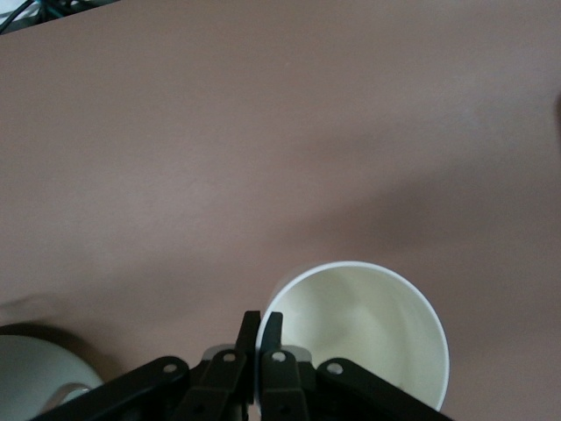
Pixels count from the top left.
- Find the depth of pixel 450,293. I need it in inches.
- 16 inches.
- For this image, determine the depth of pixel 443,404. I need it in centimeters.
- 43 centimeters.
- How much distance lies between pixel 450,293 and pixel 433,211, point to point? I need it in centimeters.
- 10 centimeters.
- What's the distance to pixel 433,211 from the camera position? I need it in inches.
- 16 inches.
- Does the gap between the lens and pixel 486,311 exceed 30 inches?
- No.
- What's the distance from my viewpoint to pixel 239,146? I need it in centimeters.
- 39 centimeters.
